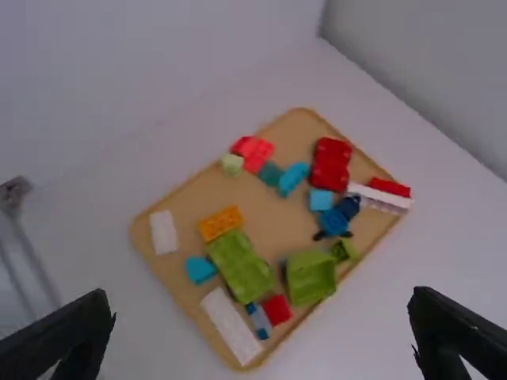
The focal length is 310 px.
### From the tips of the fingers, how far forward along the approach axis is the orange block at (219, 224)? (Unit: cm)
The fingertips would come level with the orange block at (219, 224) after a forward move of 30.8 cm.

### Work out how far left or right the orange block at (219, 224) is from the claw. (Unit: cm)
To line the gripper up with the orange block at (219, 224), it needs to move 5.8 cm to the left.

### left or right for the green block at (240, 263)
Aligning the TCP with the green block at (240, 263) requires a shift to the left.

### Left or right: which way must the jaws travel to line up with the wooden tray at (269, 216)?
To grasp the wooden tray at (269, 216), the jaws have to slide right.

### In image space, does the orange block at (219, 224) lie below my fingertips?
No.

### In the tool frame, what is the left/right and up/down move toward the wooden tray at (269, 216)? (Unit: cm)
The in-plane displacement from the gripper axis to the wooden tray at (269, 216) amounts to 1.4 cm to the right and 17.0 cm down.

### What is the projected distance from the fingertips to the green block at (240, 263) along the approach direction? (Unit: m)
Moving straight along its axis, the tool tip reaches the level of the green block at (240, 263) after 0.265 m.

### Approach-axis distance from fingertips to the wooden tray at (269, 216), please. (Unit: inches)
Along where the gripper points, the separation between its tips and the wooden tray at (269, 216) is 13.5 in.

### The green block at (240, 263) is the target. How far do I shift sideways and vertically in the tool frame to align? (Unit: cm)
To center the green block at (240, 263) on the tool axis, the gripper moves 2.8 cm to the left and 19.8 cm down.

